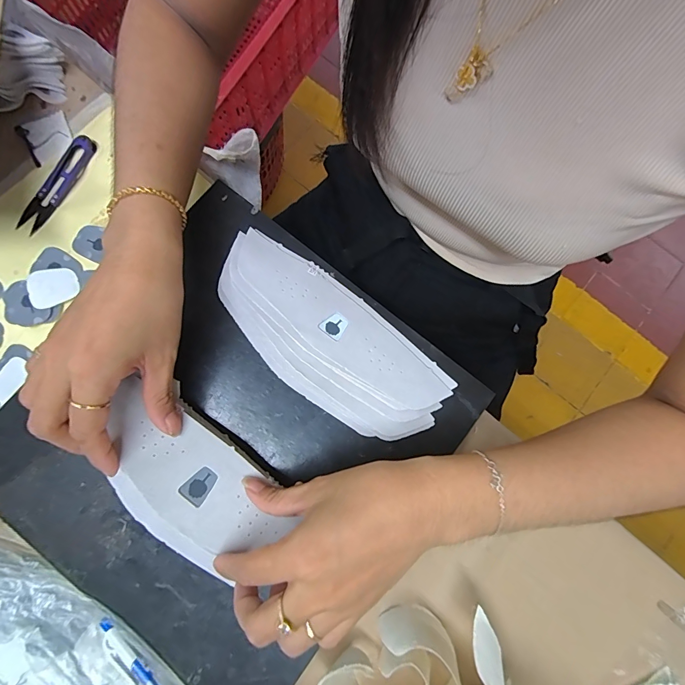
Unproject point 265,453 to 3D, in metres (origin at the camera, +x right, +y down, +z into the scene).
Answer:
(-0.061, 0.086, 0.289)

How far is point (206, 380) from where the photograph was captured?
0.29 m

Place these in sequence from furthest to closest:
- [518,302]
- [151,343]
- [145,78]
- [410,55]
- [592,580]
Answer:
[518,302]
[592,580]
[145,78]
[151,343]
[410,55]

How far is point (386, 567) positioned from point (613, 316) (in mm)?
1259

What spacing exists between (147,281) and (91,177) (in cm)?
20.4

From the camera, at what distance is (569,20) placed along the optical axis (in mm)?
157

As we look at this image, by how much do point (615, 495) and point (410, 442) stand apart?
5.12 inches

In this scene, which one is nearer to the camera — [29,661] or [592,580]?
[29,661]

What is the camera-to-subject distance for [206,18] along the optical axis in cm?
26.6

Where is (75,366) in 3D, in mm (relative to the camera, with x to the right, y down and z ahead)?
(-148, 13, 205)

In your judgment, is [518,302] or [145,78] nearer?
[145,78]

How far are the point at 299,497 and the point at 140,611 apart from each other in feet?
0.51

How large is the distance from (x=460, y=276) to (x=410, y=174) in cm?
14.8

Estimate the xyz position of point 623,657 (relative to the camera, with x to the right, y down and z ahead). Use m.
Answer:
(0.226, 0.254, 0.298)

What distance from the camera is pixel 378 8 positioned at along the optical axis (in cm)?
18.4

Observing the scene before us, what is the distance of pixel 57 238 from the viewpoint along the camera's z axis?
0.33 m

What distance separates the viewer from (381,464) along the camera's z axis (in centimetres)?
22.5

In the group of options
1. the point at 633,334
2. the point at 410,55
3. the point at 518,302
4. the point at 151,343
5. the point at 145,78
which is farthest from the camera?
the point at 633,334

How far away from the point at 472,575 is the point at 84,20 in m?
1.12

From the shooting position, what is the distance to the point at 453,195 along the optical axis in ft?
0.83

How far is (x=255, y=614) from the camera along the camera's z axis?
0.667 feet

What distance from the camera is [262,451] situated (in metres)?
0.29
